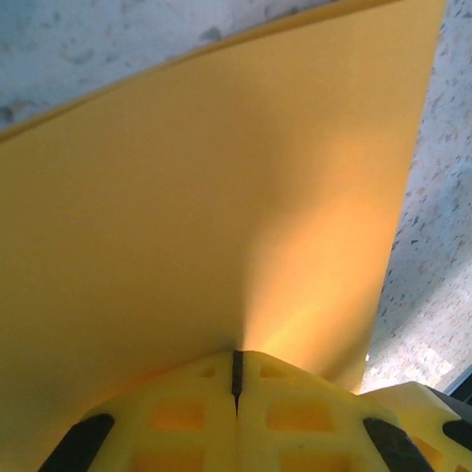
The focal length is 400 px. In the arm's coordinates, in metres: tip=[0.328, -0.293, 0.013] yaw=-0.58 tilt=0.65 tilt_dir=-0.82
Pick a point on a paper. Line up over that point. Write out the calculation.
Paper: pixel (204, 208)
Spot straight below the gripper: (231, 366)
Error right in the picture ≈ -0.006 m
Error up in the picture ≈ 0.047 m
Picture right, in the arm's axes = (cos(yaw), sin(yaw)) = (cos(-0.58), sin(-0.58)) = (0.836, -0.548)
Picture up, in the arm's axes = (-sin(yaw), cos(yaw)) = (0.548, 0.836)
Move = error right × picture right + error up × picture up = -0.006 × (0.836, -0.548) + 0.047 × (0.548, 0.836) = (0.021, 0.043) m
Target = tip + move = (0.328, -0.293) + (0.021, 0.043) = (0.349, -0.250) m
Length of the move = √(0.021² + 0.043²) = 0.048 m
Lined up to begin with (within 0.02 m)? 0.048 ≥ 0.02, so no
